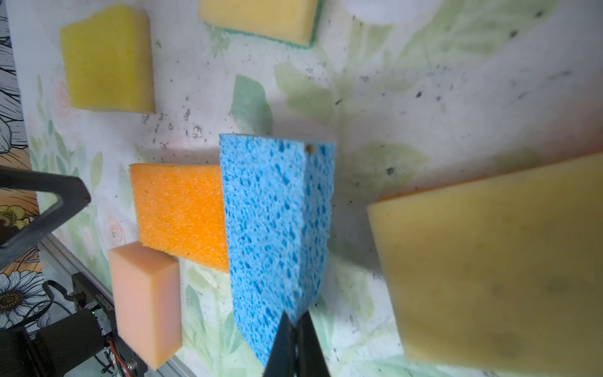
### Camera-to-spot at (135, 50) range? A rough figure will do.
approx. 165 mm

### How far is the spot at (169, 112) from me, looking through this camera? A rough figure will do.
approx. 177 mm

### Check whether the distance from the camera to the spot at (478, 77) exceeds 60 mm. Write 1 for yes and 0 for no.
1

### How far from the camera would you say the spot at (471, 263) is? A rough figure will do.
approx. 79 mm

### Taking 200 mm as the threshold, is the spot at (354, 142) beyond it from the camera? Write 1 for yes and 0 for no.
0

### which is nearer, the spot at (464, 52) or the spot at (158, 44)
the spot at (464, 52)

